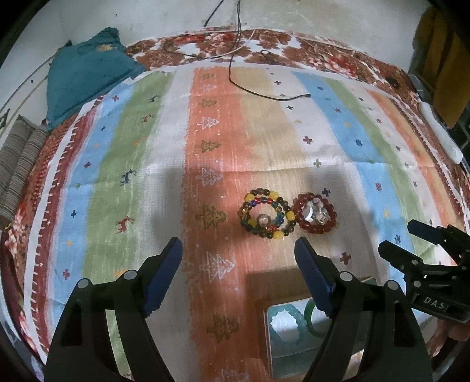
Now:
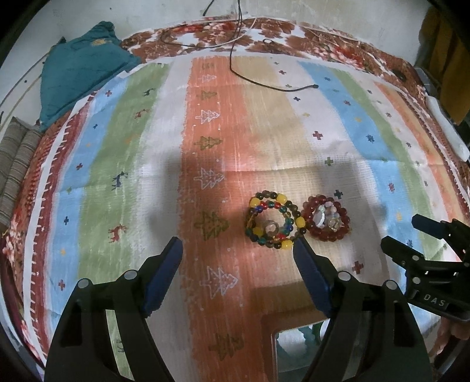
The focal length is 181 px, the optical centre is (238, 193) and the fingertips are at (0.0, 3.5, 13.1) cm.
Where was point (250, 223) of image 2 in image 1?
[245, 216]
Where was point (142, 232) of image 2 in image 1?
[148, 223]
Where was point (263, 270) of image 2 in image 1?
[257, 257]
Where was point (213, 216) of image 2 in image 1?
[212, 209]
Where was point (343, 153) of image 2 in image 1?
[331, 156]
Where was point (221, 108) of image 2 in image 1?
[220, 115]
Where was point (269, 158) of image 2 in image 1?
[263, 160]
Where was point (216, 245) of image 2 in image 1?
[214, 234]
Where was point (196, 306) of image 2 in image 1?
[195, 289]
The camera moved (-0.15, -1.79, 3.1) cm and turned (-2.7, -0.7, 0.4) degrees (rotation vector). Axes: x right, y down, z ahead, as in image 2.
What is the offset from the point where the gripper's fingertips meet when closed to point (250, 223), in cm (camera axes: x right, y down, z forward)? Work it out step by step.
Same point in image 1: (245, 216)
Lens distortion: small
With the camera's turn undone = (245, 216) rotated by (2.7, 0.7, -0.4) degrees = (247, 207)
Parallax in y = 207 - 223 = -16 px
Pixels from centre = 207 - 193 = 14 px
Depth = (focal length × move down - pixels from centre × move ahead) / parallax = (181 × (-1.79) - 14 × 3.1) / (-16) = (-323.99 - 43.4) / (-16) = -367.39 / (-16) = 23.0 cm
Right of the camera = (x - centre x) × depth / focal length = (250 - 238) × 23.0 / 181 = 1.5 cm
Down from the camera = (y - centre y) × depth / focal length = (223 - 193) × 23.0 / 181 = 3.8 cm
Offset = (right, down, depth) - fingertips = (1.5, 3.8, 23.0) - (0.0, 3.5, 13.1) = (1.5, 0.3, 9.9) cm
Between the fingers? no
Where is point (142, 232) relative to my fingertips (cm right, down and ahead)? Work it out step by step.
Same point in image 1: (148, 223)
Lens distortion: too large to triangulate
Depth ≈ 20.9 cm
Right of the camera ≈ -12.5 cm
Down from the camera ≈ 5.0 cm
Offset = (right, down, depth) - fingertips = (-12.5, 5.0, 20.9) - (0.0, 3.5, 13.1) = (-12.5, 1.5, 7.8) cm
Between the fingers? no
